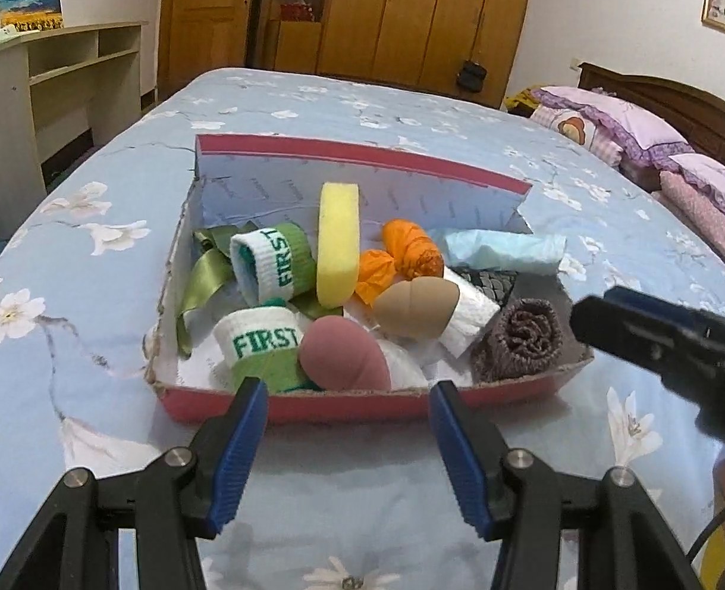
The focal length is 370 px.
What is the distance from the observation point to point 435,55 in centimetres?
242.2

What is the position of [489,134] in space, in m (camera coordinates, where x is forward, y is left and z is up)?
(0.909, -0.359, 0.448)

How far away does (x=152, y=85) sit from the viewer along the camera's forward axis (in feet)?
8.241

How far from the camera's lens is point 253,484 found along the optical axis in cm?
16.6

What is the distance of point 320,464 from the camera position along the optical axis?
0.600 ft

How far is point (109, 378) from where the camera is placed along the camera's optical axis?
0.173 meters

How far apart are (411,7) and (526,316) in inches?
115.40

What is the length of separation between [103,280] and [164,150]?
290mm

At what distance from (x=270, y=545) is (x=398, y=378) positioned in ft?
0.375

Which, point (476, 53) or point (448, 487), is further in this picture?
point (476, 53)

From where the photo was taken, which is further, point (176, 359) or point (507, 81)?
point (507, 81)

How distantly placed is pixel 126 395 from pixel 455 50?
10.345ft

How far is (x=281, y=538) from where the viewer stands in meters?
0.148

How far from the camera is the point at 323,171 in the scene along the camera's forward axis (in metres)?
0.259

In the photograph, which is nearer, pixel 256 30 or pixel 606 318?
pixel 606 318

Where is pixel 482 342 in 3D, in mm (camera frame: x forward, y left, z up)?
(256, -88, -34)

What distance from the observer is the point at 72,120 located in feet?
4.370

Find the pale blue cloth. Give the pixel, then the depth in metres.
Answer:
[504, 249], 0.261 metres
